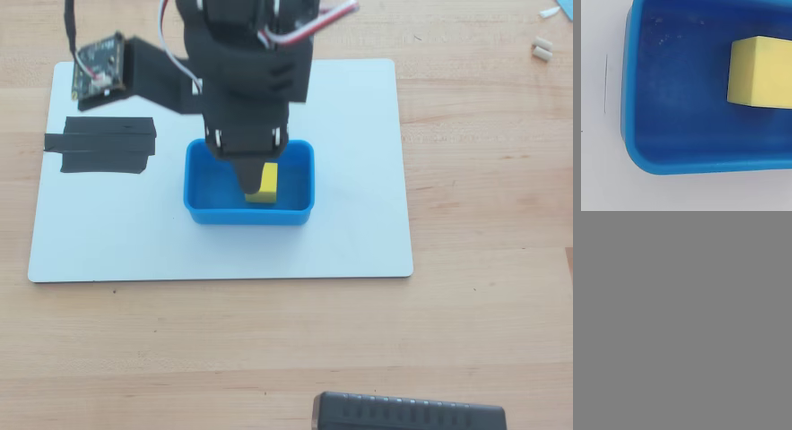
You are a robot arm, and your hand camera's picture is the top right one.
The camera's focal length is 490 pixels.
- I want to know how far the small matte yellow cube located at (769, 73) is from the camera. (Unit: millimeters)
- 228 millimeters
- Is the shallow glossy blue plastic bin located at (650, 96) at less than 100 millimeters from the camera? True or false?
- false
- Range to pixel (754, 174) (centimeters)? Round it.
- 28 centimeters
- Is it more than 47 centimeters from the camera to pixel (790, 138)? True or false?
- false
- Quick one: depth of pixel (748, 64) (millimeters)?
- 232 millimeters
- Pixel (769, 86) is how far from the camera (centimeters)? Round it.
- 23 centimeters
